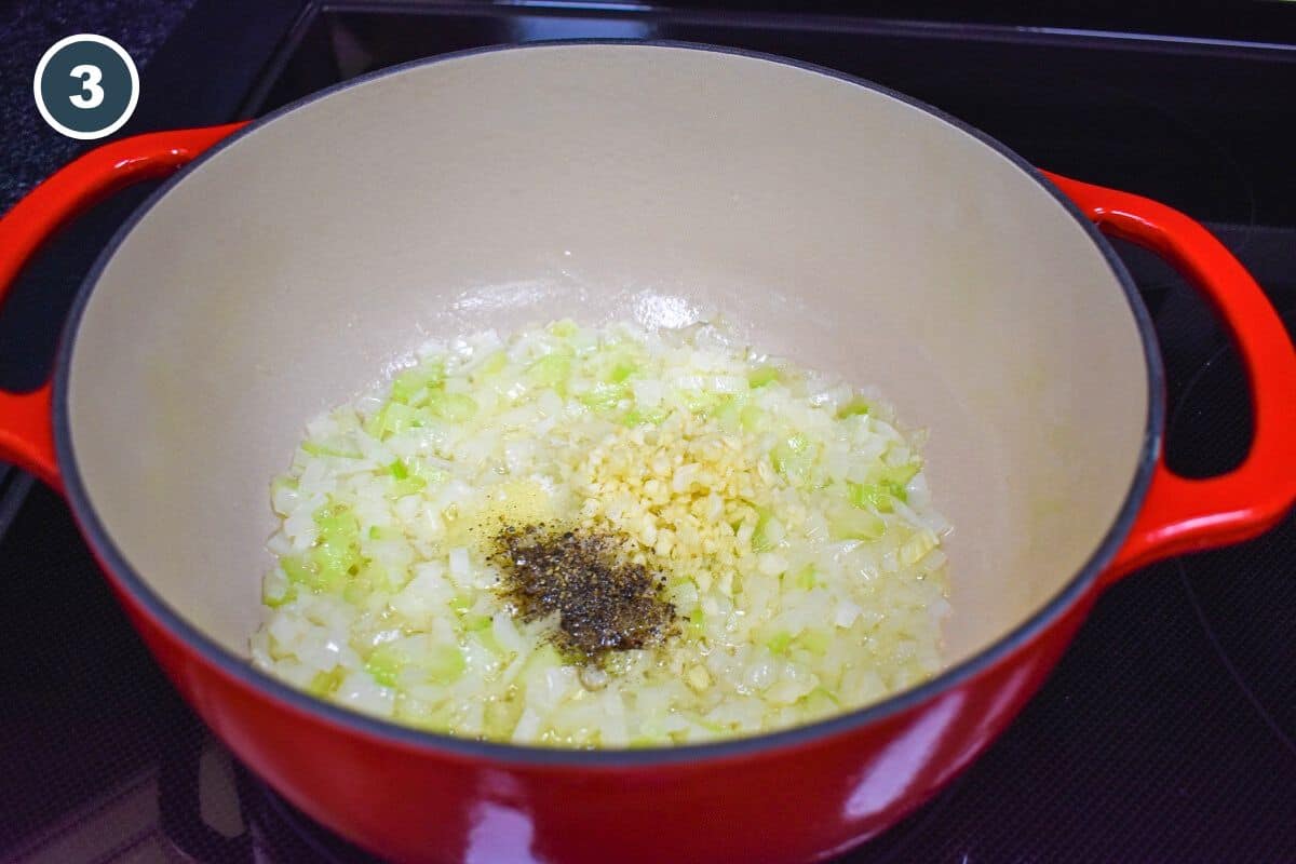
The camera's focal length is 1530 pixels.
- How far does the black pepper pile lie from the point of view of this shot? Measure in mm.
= 341
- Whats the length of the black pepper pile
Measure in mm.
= 44
